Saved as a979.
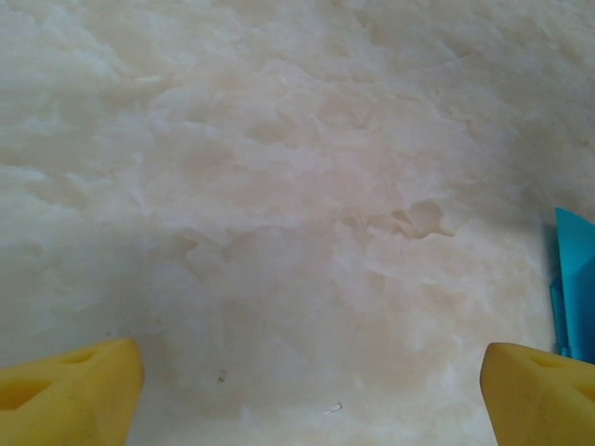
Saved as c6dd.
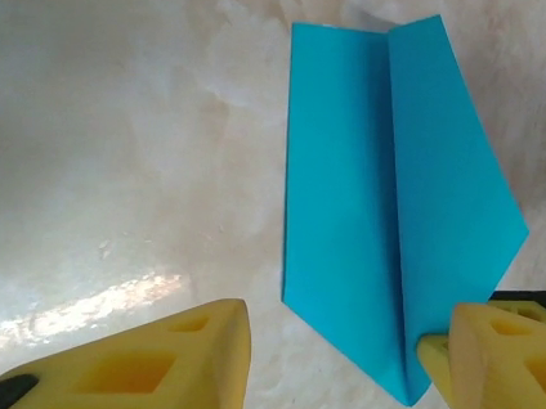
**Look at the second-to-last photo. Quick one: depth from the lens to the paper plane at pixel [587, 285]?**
25.9 cm

